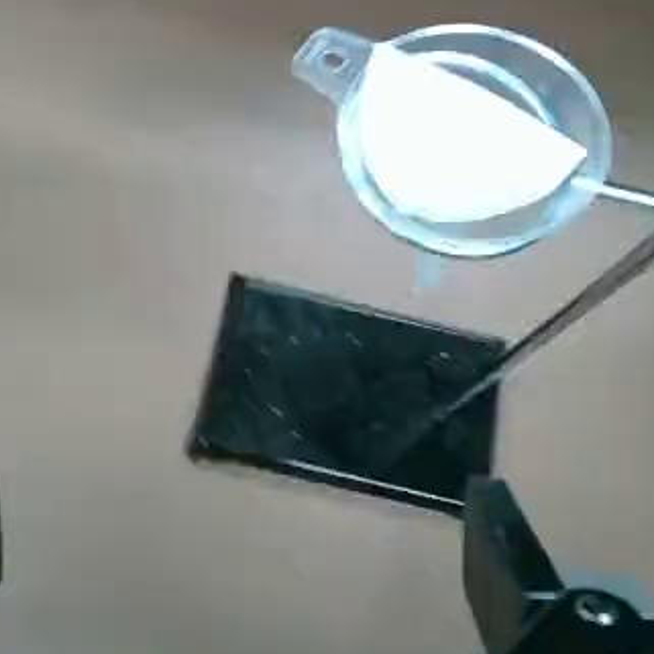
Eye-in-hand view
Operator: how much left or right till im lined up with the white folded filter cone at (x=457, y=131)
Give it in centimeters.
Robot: Right 6.6 cm.
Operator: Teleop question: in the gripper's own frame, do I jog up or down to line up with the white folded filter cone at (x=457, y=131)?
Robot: Up.
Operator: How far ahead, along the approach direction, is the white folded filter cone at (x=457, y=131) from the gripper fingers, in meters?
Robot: ~0.124 m.
